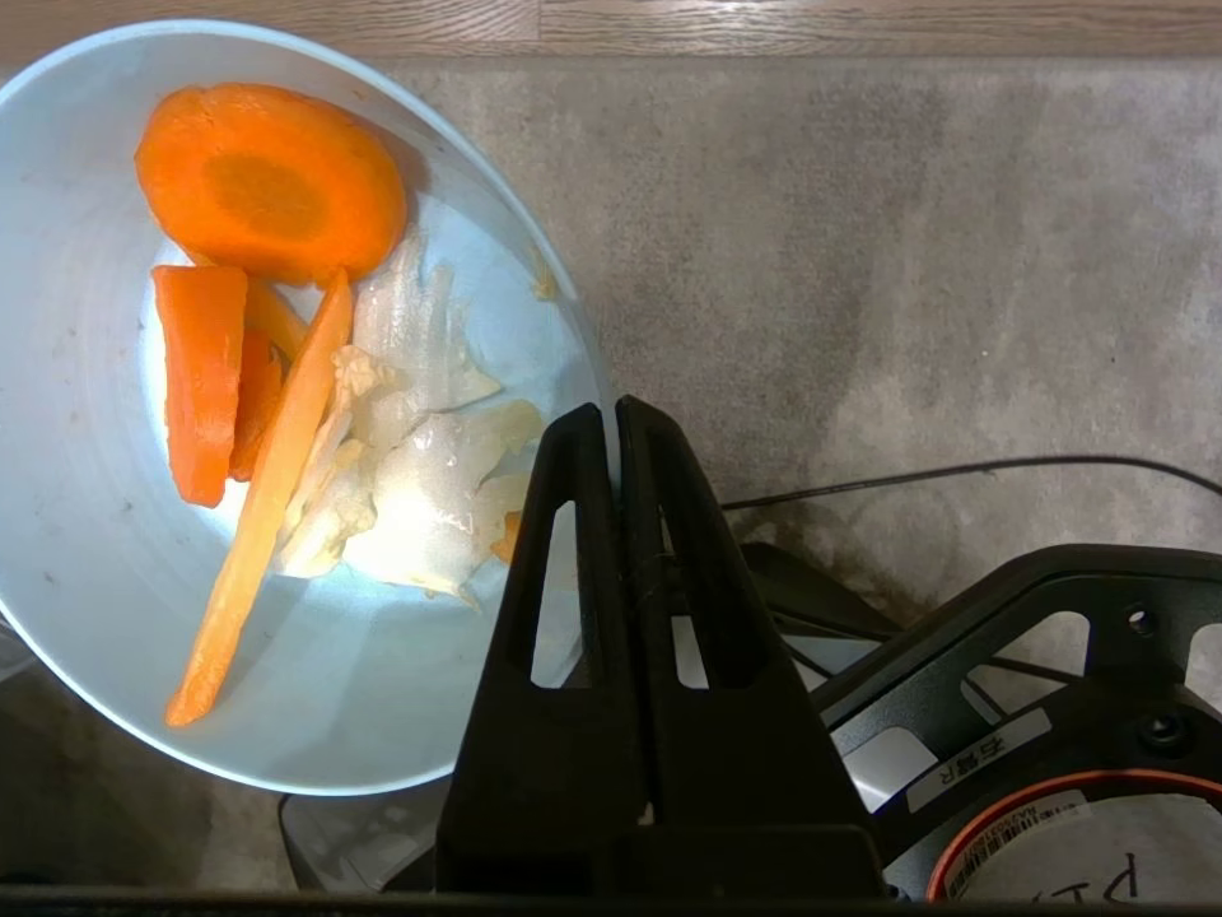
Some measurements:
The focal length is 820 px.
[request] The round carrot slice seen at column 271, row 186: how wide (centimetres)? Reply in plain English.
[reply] The width of the round carrot slice seen at column 271, row 186 is 4.0 cm.
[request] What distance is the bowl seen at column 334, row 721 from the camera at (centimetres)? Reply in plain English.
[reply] In this image, the depth of the bowl seen at column 334, row 721 is roughly 14.5 cm.
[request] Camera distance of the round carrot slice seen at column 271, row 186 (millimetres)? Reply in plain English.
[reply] The round carrot slice seen at column 271, row 186 lies at roughly 125 mm from the camera.
